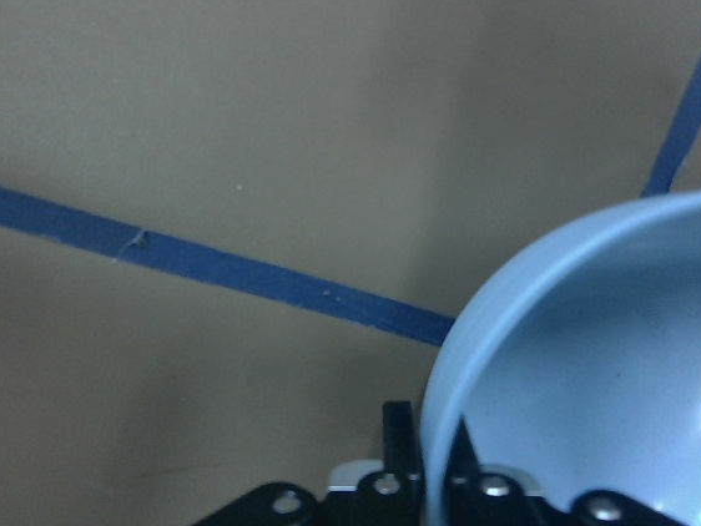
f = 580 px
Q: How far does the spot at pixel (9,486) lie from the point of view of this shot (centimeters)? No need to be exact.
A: 18
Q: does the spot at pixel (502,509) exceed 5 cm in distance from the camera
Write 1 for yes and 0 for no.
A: 1
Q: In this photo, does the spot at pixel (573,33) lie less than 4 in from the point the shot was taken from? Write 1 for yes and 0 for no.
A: 0
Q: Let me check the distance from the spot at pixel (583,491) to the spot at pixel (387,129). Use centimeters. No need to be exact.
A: 13
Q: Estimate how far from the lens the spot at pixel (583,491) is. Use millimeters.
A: 184
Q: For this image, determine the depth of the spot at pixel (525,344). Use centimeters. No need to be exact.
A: 18
